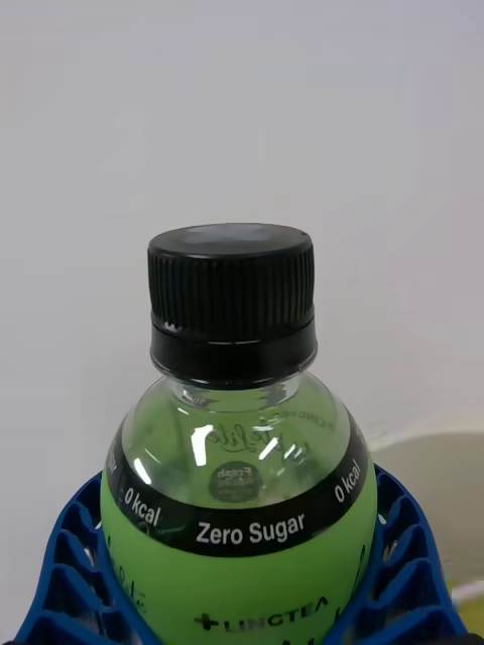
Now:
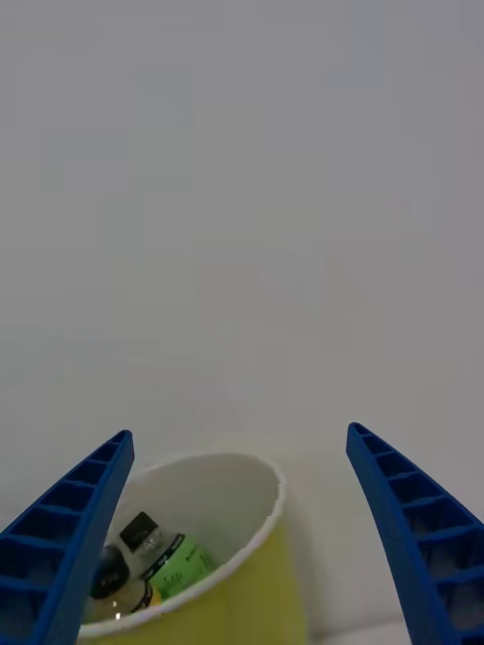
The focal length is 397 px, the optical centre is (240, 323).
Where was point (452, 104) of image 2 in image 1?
out of view
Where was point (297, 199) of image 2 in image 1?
out of view
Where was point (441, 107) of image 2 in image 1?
out of view
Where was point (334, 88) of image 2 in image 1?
out of view
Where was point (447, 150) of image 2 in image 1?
out of view
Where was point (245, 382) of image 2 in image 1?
[457, 352]
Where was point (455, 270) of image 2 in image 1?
out of view
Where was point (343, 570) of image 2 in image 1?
out of view
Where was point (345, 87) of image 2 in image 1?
out of view
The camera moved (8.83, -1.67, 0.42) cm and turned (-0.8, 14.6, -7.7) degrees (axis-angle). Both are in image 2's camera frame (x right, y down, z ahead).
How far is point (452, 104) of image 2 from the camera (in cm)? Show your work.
Match in image 1: out of view, so can't triangulate
Estimated depth ≈ 36.5 cm
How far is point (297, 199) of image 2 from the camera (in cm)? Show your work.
Match in image 1: out of view, so can't triangulate
Estimated depth ≈ 36.9 cm
